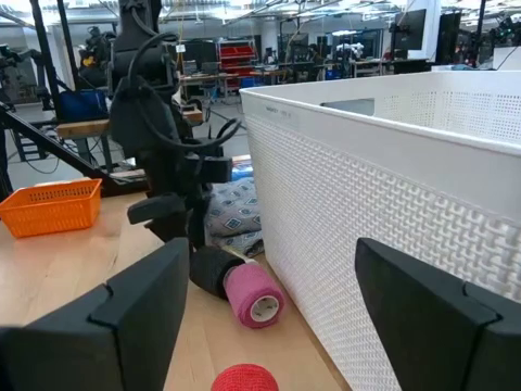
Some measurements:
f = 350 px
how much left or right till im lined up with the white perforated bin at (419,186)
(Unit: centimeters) That's 6.3 centimeters to the right.
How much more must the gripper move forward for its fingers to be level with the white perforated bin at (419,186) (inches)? 1.8 inches.
